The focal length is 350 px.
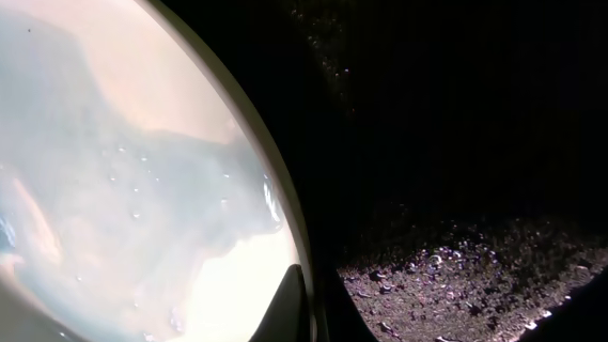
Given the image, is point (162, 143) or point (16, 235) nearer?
point (162, 143)

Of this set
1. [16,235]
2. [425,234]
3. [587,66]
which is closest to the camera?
[587,66]

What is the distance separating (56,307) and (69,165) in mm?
77

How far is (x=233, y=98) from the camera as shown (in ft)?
0.271

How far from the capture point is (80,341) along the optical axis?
155 mm

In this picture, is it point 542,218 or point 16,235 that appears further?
point 16,235

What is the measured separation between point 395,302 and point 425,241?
2.4 centimetres

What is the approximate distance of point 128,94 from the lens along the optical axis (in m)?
0.095

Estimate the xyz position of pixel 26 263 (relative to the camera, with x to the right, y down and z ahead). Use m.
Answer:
(-0.119, 0.040, 0.148)

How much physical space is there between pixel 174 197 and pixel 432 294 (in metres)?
0.081

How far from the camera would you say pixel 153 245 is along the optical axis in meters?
0.118

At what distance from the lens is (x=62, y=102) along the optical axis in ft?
0.343

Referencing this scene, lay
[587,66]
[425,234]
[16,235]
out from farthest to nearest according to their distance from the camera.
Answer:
[16,235] → [425,234] → [587,66]

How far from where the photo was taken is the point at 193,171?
99 mm

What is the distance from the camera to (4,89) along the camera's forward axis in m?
0.110

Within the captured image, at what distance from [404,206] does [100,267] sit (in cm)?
11.8

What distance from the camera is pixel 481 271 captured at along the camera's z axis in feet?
0.295

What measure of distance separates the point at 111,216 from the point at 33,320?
0.080m

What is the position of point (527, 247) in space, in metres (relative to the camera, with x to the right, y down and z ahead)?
(0.054, 0.018, 0.084)

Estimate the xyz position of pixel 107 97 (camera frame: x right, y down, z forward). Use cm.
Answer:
(-5.6, -2.1, 9.8)

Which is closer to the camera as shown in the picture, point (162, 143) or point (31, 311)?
point (162, 143)

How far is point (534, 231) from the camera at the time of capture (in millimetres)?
82
